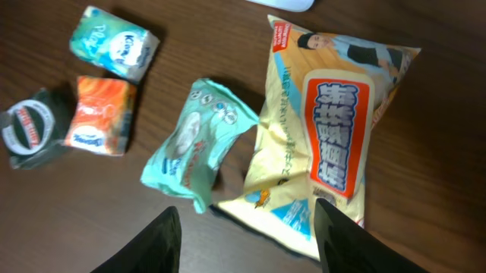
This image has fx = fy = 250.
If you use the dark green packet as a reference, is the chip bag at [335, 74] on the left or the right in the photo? Right
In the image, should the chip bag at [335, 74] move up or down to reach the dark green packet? Down
